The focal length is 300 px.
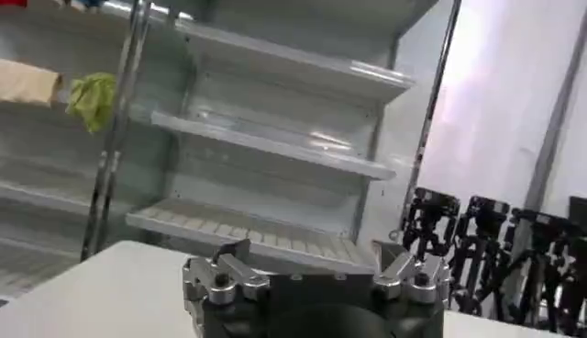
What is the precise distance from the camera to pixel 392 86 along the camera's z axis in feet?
3.826

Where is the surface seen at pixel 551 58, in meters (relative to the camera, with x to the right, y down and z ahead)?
(1.483, -0.660, 1.733)

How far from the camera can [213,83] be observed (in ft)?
4.659

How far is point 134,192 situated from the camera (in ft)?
3.615

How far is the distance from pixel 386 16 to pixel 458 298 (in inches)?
48.82

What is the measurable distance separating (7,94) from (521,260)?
2.130 metres

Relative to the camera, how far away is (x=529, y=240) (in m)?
1.365

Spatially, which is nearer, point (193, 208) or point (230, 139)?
point (230, 139)

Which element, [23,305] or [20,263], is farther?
[20,263]

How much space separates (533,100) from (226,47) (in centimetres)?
175.5

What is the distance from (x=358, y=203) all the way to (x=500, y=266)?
74.8cm

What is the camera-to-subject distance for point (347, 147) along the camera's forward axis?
4.876 feet

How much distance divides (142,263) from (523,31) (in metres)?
2.182

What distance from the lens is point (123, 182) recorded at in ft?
3.297

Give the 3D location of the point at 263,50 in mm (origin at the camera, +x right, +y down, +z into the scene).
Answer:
(-114, -453, 1115)

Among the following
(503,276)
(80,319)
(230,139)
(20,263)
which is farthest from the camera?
(503,276)

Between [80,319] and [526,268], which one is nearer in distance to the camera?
[80,319]

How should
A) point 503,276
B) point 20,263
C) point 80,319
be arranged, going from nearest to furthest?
point 80,319 < point 20,263 < point 503,276

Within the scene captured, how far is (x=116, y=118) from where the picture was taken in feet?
3.017

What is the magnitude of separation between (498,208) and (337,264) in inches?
30.53

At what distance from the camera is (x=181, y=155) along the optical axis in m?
1.405

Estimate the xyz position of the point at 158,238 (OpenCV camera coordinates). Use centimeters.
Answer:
(-60.8, 29.1, 134.4)

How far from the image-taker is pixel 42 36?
1328 millimetres
